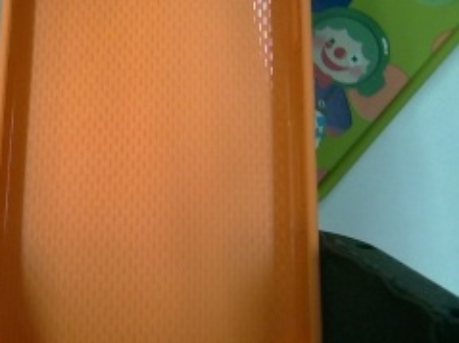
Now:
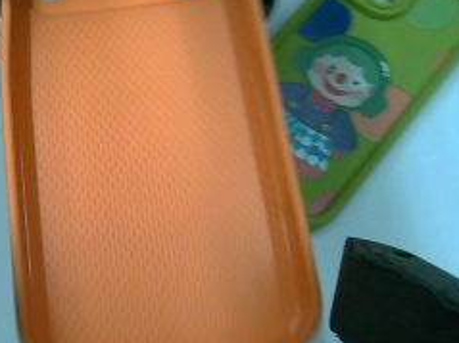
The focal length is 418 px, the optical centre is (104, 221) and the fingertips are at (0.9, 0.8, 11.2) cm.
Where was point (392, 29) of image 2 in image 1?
[395, 4]
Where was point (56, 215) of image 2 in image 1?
[41, 203]
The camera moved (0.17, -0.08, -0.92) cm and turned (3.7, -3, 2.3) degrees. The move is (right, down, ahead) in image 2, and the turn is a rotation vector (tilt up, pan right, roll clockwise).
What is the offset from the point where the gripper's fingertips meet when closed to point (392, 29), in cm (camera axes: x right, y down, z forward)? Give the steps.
In image 1: (395, 4)
Lens distortion: small
With the camera's turn undone = (395, 4) rotated by (-3.7, 3, -2.3) degrees = (410, 18)
Disparity in x = 410 − 392 = 18 px
Pixels from centre = 410 − 104 = 306 px
Depth = (focal length × move right − pixels from centre × move ahead) / disparity = (418 × 0.17 − 306 × (-0.92)) / 18 = (71.06 − (-281.52)) / 18 = 352.58 / 18 = 19.6 cm
Right of the camera ≈ 13.7 cm
Down from the camera ≈ -9.1 cm
Offset = (right, down, depth) − fingertips = (13.7, -9.1, 19.6) − (0.9, 0.8, 11.2) = (12.8, -9.9, 8.4) cm
Between the fingers? no
